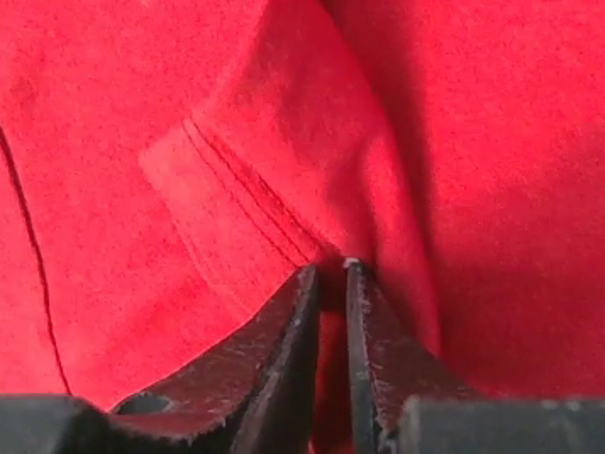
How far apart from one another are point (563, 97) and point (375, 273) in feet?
0.167

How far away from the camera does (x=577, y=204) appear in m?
0.120

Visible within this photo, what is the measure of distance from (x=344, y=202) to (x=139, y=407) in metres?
0.068

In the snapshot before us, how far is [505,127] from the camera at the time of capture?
122 millimetres

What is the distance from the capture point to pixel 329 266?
0.468 ft

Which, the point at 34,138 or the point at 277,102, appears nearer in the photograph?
the point at 277,102

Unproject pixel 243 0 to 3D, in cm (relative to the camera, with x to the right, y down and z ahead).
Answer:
(-1.2, -4.7, 13.7)

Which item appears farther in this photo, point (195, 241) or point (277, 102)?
point (195, 241)

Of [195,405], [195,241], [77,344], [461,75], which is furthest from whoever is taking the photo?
[77,344]

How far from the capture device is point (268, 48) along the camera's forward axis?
0.127 meters

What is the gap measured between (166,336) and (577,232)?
0.345 feet

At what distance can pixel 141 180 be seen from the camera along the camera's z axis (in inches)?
6.51

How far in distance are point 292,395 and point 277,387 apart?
0.75 inches

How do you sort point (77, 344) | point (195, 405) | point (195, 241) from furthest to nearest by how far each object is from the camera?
point (77, 344) → point (195, 241) → point (195, 405)

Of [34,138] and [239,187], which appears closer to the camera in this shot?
[239,187]

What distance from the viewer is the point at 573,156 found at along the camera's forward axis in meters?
0.118

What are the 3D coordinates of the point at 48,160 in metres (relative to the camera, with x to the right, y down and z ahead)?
(-0.064, -0.017, 0.173)

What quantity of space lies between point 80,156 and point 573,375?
0.126m

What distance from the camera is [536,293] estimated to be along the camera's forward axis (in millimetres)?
129

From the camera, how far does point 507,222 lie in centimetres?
12.7

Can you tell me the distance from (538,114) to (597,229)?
0.079 ft

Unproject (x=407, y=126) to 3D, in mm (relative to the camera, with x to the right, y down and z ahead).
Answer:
(21, -20, 132)

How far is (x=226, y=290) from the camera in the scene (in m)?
0.156
